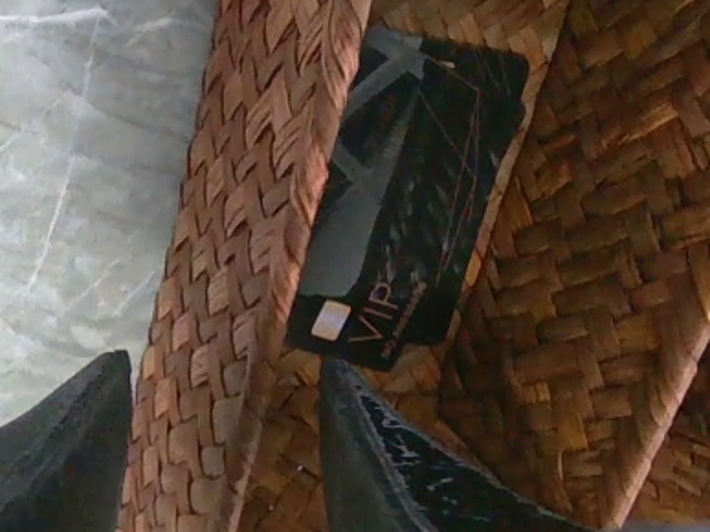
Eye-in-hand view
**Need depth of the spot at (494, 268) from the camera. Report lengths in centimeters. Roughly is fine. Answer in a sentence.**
The spot at (494, 268) sits about 23 cm away.

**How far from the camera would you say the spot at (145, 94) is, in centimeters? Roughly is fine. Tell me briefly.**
Roughly 18 cm.

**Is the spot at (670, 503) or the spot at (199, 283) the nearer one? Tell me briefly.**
Going with the spot at (199, 283).

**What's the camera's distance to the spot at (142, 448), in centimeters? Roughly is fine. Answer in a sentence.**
The camera is 19 cm from the spot at (142, 448).

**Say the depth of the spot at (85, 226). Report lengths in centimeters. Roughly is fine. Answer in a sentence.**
The spot at (85, 226) sits about 19 cm away.

